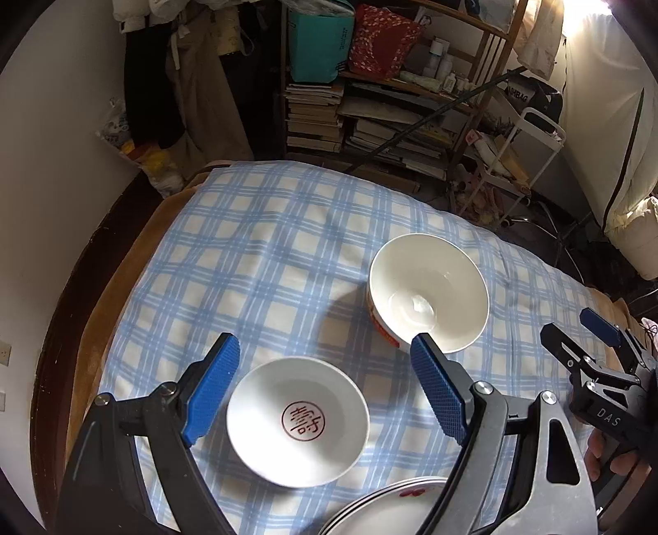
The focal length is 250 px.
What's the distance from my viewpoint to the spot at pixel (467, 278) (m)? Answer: ~0.26 m
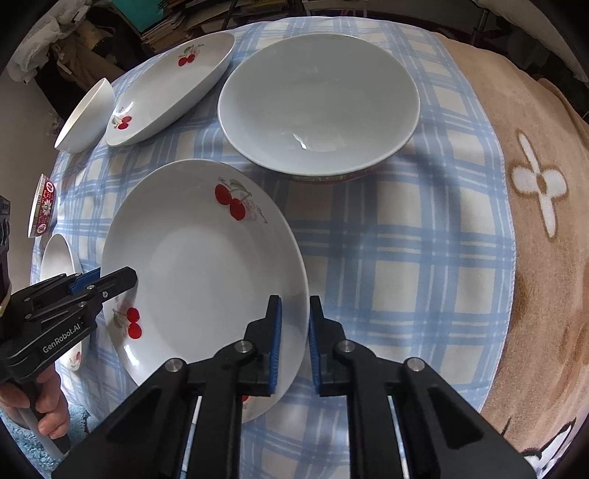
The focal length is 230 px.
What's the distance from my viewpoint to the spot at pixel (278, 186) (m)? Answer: ~0.15 m
